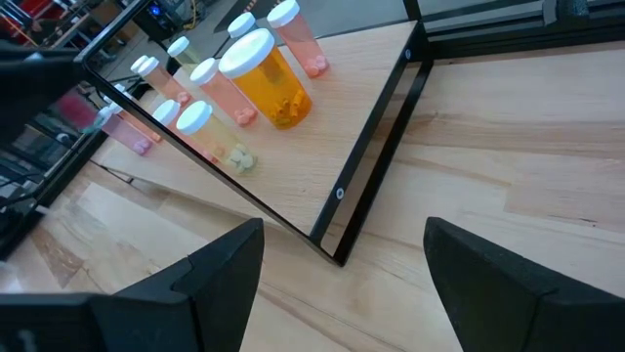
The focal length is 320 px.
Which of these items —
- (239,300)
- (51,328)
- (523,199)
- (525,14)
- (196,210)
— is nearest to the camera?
(51,328)

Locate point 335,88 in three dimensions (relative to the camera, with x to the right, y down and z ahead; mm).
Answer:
(18, -63, 232)

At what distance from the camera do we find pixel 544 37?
22.5 cm

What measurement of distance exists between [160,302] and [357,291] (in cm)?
17.2

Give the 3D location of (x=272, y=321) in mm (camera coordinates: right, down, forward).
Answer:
(-27, 102, 225)

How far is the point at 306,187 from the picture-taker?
0.605 ft

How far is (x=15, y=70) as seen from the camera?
0.234m

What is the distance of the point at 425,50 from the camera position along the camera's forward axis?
0.272 metres

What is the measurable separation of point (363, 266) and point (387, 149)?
92mm

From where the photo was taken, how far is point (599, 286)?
147 millimetres

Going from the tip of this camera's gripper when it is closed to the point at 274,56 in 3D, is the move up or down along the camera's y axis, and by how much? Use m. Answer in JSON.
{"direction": "up", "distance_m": 0.094}

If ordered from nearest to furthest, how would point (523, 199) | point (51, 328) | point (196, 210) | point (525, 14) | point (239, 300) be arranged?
point (51, 328), point (239, 300), point (523, 199), point (525, 14), point (196, 210)

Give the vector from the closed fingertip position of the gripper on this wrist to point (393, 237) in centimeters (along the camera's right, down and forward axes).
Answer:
(4.4, 2.2, 10.3)

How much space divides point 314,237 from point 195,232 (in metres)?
0.186

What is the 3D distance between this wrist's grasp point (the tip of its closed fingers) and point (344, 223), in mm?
123

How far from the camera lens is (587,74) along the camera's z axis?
0.674 feet

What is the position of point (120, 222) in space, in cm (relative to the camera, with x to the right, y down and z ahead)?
(-22.1, 5.4, 37.2)

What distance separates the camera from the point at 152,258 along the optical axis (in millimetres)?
308

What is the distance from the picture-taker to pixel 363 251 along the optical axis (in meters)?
0.217

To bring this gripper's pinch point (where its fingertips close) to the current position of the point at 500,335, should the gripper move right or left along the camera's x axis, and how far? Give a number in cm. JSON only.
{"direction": "right", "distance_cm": 3.1}

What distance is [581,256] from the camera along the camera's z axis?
0.156 meters

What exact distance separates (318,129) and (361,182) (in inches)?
2.23

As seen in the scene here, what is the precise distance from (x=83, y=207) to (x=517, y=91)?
51.7cm

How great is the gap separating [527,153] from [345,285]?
0.141 m

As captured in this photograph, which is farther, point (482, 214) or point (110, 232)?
point (110, 232)

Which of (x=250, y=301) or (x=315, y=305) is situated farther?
(x=315, y=305)

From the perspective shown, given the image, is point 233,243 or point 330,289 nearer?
point 233,243
